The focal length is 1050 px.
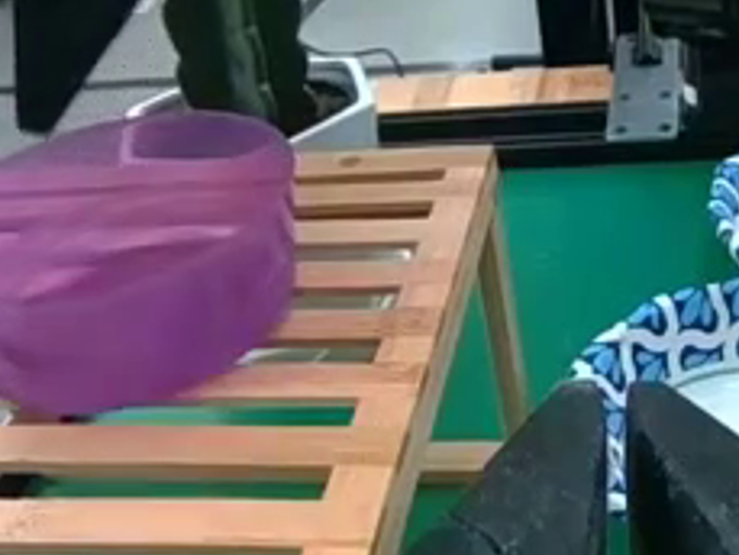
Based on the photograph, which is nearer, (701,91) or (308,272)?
(308,272)

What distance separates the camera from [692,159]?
71.5cm

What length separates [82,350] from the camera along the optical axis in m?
0.285

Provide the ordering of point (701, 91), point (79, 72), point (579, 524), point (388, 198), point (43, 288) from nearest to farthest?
point (579, 524) < point (43, 288) < point (79, 72) < point (388, 198) < point (701, 91)

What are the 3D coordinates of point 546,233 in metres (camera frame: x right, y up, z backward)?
(0.117, 0.029, -0.671)

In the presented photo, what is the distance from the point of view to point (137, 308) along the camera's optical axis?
0.281 meters

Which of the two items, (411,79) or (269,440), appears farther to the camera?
(411,79)

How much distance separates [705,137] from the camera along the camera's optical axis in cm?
70.9

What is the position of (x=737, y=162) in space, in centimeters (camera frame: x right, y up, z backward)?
(23.0, 7.2, -62.8)

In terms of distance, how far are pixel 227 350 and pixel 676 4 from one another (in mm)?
446

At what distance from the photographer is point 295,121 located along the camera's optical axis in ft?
1.834

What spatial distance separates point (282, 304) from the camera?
319mm

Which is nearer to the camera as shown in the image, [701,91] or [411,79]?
[701,91]

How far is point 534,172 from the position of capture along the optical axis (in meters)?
0.744

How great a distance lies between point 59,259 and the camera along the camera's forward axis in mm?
282

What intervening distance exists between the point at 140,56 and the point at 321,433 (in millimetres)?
3716

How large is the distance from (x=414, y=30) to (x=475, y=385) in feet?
9.616

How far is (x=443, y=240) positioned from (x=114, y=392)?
12.2 cm

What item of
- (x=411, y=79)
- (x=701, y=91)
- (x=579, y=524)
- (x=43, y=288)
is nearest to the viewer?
(x=579, y=524)

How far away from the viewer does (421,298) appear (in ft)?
1.093

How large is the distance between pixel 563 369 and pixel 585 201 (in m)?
0.178

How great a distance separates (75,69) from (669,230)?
42.1 centimetres

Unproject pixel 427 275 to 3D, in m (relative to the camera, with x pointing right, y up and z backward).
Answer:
(0.020, 0.001, -0.343)
